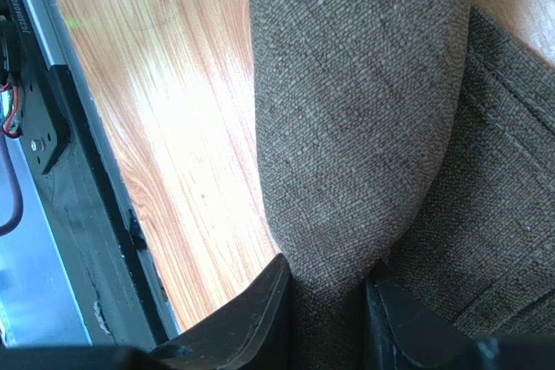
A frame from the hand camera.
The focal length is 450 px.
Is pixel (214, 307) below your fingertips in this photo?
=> yes
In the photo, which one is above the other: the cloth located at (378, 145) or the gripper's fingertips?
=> the cloth located at (378, 145)
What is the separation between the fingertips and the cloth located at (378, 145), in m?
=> 0.057 metres
